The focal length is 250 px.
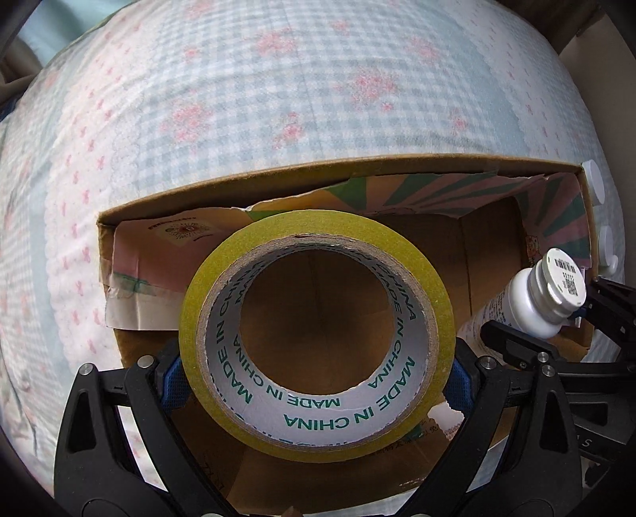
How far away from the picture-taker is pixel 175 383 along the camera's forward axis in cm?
6.6

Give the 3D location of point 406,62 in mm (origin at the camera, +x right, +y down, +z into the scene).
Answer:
(92, -190, 193)

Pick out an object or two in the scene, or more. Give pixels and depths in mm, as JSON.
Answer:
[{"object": "checked bedsheet", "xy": [239, 100], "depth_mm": 178}, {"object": "open cardboard box", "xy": [278, 181], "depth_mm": 84}, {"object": "yellow tape roll", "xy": [316, 338], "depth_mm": 171}]

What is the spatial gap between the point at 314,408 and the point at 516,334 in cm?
11.1

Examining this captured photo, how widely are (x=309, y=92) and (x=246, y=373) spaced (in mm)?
209

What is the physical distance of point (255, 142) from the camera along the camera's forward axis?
177mm

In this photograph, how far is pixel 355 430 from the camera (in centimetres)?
7.4

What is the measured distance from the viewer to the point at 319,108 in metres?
0.182

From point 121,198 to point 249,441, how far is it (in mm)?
215

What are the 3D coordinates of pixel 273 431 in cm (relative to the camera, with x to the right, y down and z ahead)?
(-1.7, 7.2, 7.2)

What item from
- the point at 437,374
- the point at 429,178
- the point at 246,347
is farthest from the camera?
the point at 246,347

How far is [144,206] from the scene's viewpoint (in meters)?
0.077

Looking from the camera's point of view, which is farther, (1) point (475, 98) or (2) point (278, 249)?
(1) point (475, 98)

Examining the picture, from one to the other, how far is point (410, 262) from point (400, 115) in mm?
171

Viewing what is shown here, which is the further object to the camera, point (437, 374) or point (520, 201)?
point (520, 201)

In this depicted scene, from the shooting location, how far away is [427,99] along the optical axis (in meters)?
0.191

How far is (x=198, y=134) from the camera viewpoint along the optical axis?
0.570 feet

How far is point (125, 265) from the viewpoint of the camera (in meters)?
0.081
